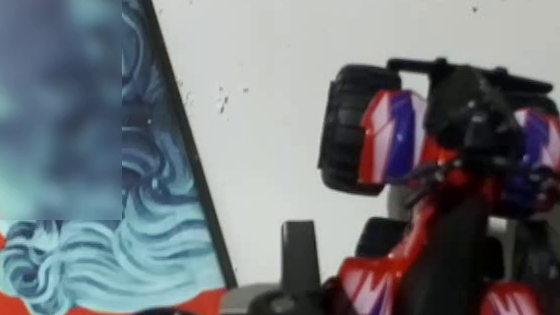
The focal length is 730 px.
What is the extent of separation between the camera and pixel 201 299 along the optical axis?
0.709ft

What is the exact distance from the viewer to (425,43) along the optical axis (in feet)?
0.729

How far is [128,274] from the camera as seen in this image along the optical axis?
0.216 metres

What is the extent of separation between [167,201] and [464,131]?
3.98 inches

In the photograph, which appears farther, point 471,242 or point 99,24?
point 99,24

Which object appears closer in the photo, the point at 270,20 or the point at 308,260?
the point at 308,260

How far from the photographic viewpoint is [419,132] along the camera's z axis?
15.3 cm

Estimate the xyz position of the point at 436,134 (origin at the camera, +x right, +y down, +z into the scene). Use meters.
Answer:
(0.032, -0.005, 0.148)

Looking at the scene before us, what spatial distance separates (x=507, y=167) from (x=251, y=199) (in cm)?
9.6

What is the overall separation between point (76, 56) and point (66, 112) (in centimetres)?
1.7

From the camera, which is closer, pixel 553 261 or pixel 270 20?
pixel 553 261

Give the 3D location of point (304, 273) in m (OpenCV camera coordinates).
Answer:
(0.005, 0.022, 0.138)

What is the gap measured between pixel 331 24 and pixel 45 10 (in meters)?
0.085

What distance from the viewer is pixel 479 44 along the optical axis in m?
0.222

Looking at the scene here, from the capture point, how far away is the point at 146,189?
0.711ft

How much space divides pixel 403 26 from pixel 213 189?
3.00 inches

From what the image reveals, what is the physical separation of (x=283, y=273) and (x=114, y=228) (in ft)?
0.296

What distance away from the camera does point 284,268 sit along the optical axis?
14.2 cm

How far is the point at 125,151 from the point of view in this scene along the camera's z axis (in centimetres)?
21.7

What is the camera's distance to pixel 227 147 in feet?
0.738

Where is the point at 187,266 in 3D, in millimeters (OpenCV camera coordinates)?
(-27, 32, 216)
